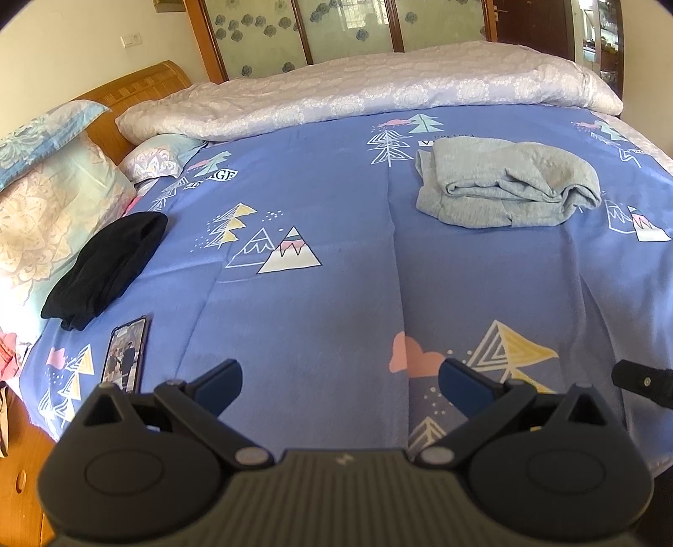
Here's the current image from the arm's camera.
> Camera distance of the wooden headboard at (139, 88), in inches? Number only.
41.9
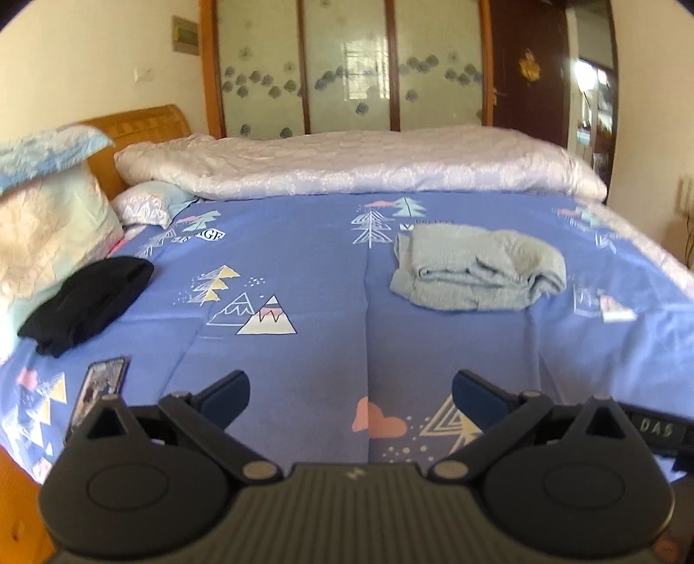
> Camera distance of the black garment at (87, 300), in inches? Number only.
17.1
